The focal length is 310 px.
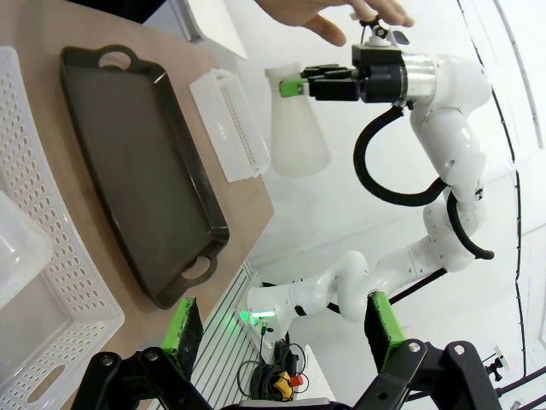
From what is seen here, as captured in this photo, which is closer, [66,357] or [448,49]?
[66,357]

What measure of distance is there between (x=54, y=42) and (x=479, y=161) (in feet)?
2.244

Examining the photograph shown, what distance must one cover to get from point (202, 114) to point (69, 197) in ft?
1.520

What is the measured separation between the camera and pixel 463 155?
16.47 inches

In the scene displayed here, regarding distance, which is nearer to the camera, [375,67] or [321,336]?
[375,67]

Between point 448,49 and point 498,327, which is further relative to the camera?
point 498,327

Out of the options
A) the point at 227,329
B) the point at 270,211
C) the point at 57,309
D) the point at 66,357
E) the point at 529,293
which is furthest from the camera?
the point at 529,293

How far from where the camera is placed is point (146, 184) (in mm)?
463

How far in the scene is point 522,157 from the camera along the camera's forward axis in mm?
1320

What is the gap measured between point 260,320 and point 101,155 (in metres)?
0.727

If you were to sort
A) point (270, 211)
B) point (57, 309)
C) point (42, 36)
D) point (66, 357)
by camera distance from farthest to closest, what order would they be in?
point (270, 211)
point (42, 36)
point (57, 309)
point (66, 357)

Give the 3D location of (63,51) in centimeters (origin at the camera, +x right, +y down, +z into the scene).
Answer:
(-27.6, -20.8, 30.4)

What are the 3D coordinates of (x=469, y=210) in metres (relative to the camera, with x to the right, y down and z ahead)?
(0.385, 0.002, 0.522)

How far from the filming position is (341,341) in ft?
6.121

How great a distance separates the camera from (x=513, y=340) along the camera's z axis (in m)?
1.674

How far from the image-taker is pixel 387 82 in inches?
15.20

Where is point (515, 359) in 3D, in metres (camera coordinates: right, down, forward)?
(1.957, 1.206, 1.717)

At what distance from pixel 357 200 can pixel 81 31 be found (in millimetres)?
1498

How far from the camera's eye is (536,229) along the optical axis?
140.9 centimetres

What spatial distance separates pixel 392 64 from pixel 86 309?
1.562 feet

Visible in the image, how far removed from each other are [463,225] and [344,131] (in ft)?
3.486

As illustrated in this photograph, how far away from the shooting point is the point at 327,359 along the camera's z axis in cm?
193.4

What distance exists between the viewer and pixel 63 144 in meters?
0.317
